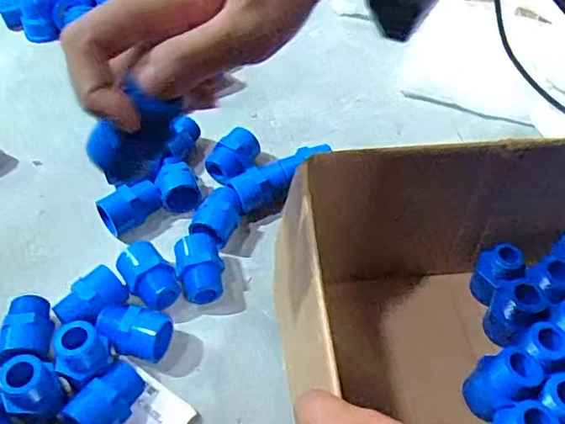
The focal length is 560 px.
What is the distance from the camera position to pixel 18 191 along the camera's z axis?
1.550 feet

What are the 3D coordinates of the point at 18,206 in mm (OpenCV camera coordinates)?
(-217, -4, 459)

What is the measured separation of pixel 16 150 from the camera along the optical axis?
499 mm

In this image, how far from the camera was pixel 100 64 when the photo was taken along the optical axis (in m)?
0.215

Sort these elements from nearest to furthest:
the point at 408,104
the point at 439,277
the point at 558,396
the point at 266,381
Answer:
the point at 558,396
the point at 266,381
the point at 439,277
the point at 408,104

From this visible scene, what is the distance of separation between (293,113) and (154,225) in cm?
17.5

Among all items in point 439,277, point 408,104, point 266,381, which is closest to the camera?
point 266,381

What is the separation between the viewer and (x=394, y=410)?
14.59 inches

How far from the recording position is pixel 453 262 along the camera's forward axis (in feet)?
1.324

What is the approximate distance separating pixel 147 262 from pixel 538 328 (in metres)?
0.257

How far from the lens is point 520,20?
0.620 meters

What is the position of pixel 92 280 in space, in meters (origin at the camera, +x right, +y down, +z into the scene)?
(-0.129, 0.046, 0.378)

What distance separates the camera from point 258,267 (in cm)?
41.8

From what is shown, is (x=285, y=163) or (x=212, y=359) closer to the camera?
(x=212, y=359)

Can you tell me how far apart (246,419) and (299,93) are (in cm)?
30.9

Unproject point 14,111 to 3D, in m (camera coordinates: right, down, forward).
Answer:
(-0.253, -0.095, 0.527)

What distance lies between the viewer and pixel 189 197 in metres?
0.447

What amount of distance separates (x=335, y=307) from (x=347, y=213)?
0.078 metres

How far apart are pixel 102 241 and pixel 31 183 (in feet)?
0.320

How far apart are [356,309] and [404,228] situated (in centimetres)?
6.9

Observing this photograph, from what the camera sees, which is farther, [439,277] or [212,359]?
[439,277]

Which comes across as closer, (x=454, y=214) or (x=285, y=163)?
(x=454, y=214)

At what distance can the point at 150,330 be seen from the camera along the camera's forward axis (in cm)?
36.0
